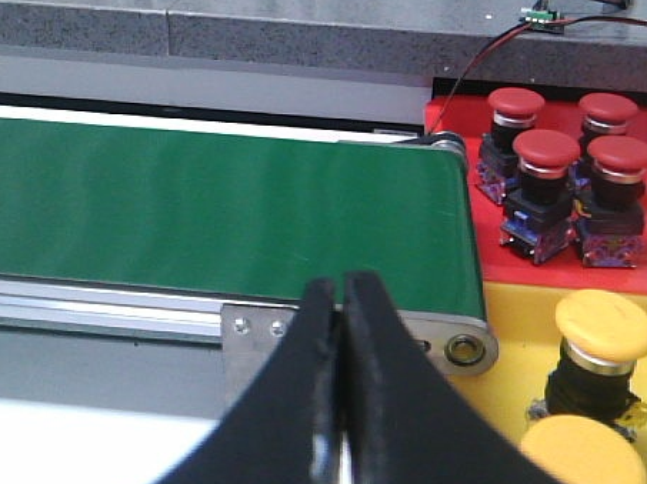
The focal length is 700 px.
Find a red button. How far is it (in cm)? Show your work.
Position in the image: (542, 147)
Edges: (514, 148), (579, 148)
Size in the image = 579 - 514 = 65 px
Actual size ~ 3.6 cm
Distance from the camera = focal length * actual size / size in the image = 700 * 3.6 / 65 = 38.8 cm
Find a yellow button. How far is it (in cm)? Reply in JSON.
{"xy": [576, 449], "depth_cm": 23.1}
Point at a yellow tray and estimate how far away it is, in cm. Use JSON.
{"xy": [522, 311], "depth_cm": 37.0}
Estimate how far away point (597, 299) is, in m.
0.288
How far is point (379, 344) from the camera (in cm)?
8.9
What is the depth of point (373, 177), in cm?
38.9
